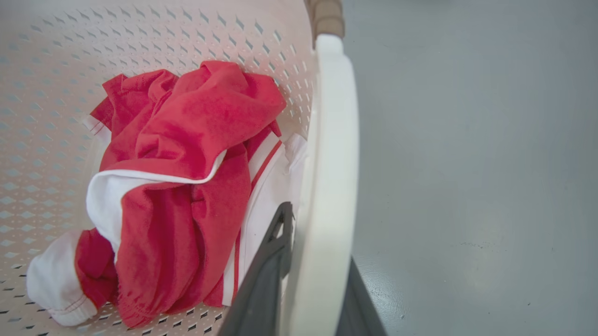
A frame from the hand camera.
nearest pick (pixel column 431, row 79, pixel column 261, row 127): pixel column 261, row 127
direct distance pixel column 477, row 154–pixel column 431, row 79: 78 millimeters
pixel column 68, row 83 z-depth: 192 millimeters
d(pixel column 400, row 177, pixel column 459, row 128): 67 millimeters
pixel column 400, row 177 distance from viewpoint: 206 millimeters
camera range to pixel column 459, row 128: 201 millimeters
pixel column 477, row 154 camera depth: 197 millimeters
